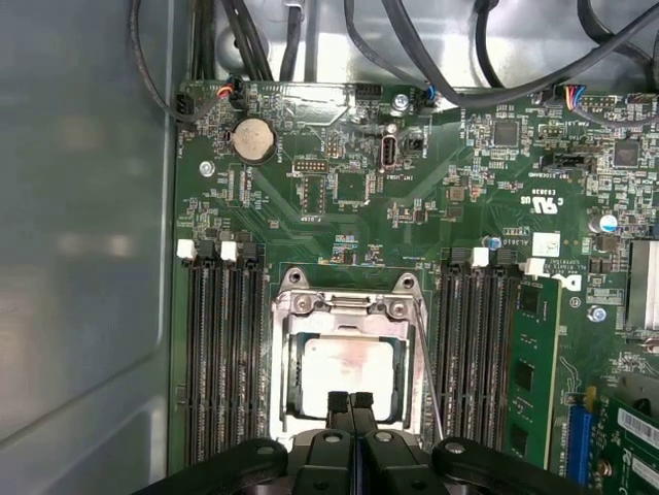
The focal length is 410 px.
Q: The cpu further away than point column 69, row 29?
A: Yes.
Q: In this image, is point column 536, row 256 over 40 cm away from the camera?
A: No.
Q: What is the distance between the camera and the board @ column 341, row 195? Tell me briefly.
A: The depth of the board @ column 341, row 195 is 20.2 cm.
